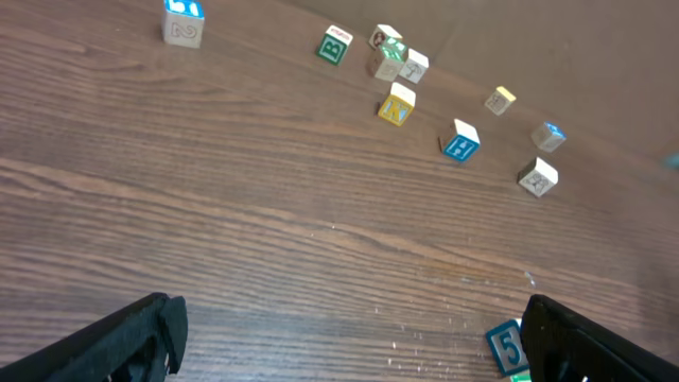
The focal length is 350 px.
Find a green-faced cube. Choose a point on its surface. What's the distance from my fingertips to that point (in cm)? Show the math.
Where the fingertips would meet: pixel (337, 314), depth ≈ 9.5 cm
Green-faced cube: pixel (333, 47), depth ≈ 40.5 cm
Ahead = object depth - fingertip depth = 40.5 - 9.5 = 31.0 cm
Right of the fingertips ≈ -0.8 cm
Down from the fingertips ≈ -20.5 cm
Distance = √(ahead² + right² + down²) = √(31.0² + (-0.8)² + (-20.5)²) = 37.2 cm
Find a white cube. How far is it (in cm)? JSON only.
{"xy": [183, 22], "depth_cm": 30.0}
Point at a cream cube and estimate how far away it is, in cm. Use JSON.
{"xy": [501, 100], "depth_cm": 53.2}
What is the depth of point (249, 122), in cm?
28.7
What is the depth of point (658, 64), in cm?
60.6
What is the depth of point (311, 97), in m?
0.352
